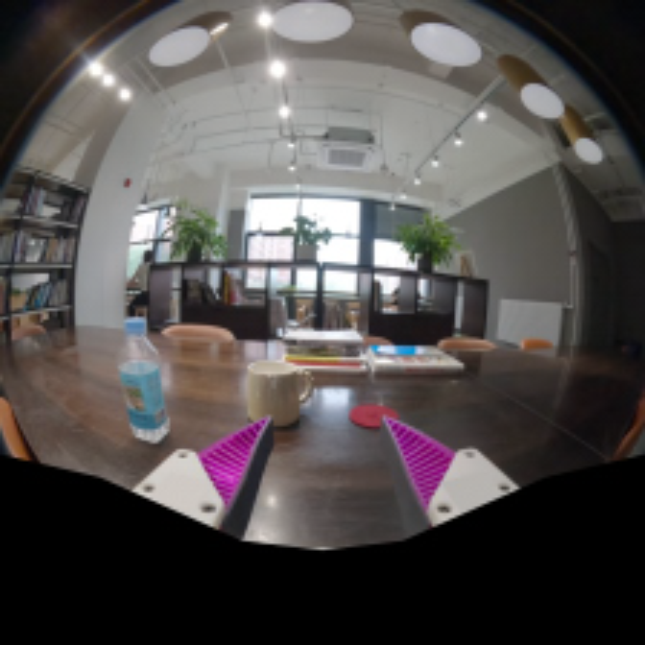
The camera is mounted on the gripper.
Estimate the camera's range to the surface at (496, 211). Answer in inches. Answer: around 143.1 inches
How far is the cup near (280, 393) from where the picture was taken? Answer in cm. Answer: around 36.6 centimeters
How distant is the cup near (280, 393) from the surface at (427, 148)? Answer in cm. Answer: around 542.8 centimeters
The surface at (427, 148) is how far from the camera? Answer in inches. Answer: around 150.4 inches
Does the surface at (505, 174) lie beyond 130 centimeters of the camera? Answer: yes
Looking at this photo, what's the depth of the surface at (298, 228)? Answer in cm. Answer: around 194.3 centimeters
